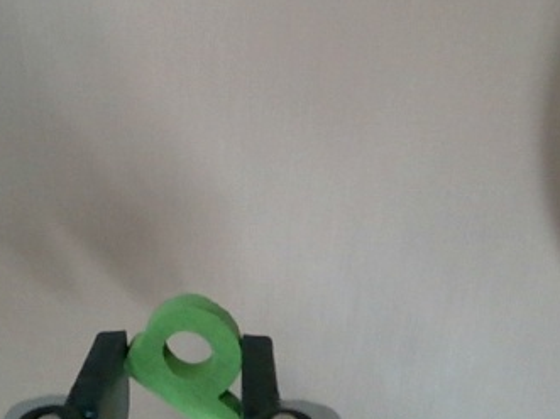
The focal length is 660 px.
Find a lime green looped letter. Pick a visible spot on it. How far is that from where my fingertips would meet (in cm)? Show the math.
Where the fingertips would meet: at (182, 396), depth ≈ 16.4 cm
Lime green looped letter: at (193, 387), depth ≈ 15.0 cm
Forward = object depth - fingertip depth = 15.0 - 16.4 = -1.4 cm
Right of the fingertips ≈ 0.3 cm
Down from the fingertips ≈ -0.8 cm
Total distance = √(forward² + right² + down²) = √((-1.4)² + 0.3² + (-0.8)²) = 1.6 cm
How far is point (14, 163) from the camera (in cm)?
19.6
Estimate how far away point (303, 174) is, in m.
0.205
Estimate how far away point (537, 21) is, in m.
0.210
